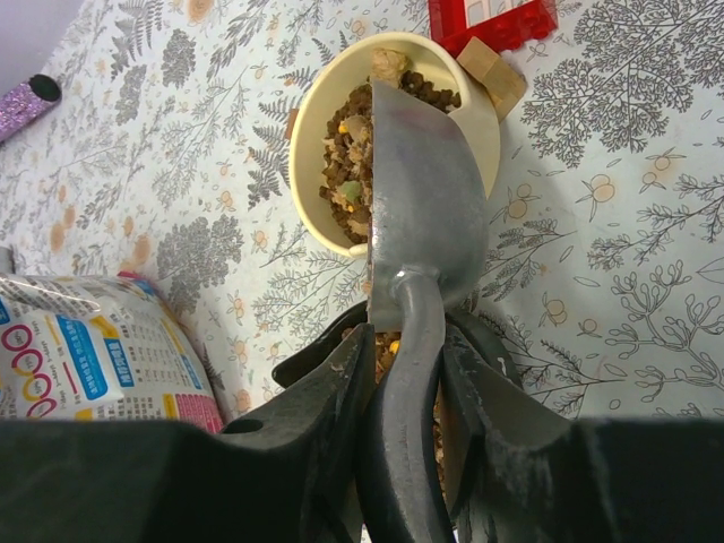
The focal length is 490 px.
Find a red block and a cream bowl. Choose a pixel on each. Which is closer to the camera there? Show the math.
Red block: at (525, 23), depth ~ 26.8 cm
Cream bowl: at (345, 74), depth ~ 29.8 cm
Compare the depths: 26.8 < 29.8
Closer to the camera: red block
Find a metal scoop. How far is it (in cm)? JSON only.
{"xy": [429, 226], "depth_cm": 14.6}
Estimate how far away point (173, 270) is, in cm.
46.9
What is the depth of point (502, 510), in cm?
5.5
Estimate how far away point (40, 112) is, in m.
0.637
